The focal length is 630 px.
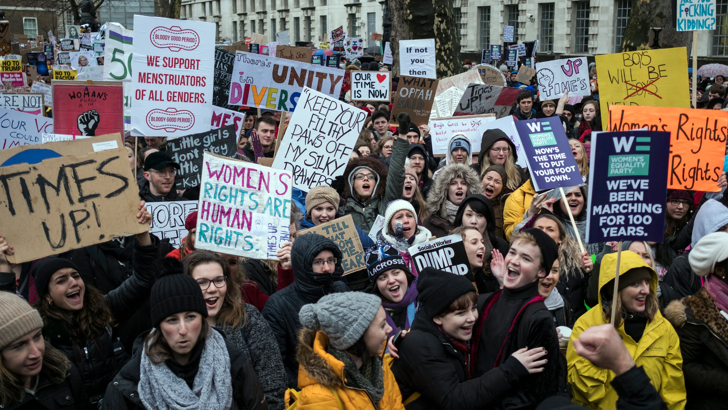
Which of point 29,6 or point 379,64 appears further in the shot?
point 29,6

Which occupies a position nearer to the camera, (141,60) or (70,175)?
(70,175)

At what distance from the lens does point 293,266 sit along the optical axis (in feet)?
11.9

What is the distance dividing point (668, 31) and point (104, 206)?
1191 centimetres

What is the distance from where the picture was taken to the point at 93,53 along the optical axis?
15.4m

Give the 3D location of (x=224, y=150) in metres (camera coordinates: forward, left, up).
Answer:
(6.34, 1.40, 0.55)

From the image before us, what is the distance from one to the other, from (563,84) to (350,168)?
21.4ft

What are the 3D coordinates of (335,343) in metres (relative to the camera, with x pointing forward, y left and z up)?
(2.63, 0.12, -0.58)

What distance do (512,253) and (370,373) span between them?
883 mm

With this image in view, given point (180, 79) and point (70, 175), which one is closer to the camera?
point (70, 175)

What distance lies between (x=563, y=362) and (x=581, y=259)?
1538 mm

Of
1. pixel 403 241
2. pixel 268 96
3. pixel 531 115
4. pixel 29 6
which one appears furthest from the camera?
pixel 29 6

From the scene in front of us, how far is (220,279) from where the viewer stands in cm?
327

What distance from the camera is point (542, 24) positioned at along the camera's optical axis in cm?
3653

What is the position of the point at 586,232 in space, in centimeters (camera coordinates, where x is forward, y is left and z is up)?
(327, -115, -14)

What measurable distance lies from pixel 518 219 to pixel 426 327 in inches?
111

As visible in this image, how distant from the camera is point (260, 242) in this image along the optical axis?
429 centimetres

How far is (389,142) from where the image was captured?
25.3ft

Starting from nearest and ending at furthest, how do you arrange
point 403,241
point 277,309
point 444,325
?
point 444,325 < point 277,309 < point 403,241

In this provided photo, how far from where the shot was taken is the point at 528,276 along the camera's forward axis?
2855 mm

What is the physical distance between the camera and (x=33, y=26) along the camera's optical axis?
228 ft

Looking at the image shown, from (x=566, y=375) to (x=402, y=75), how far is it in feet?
24.4

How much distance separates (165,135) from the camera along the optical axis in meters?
6.49
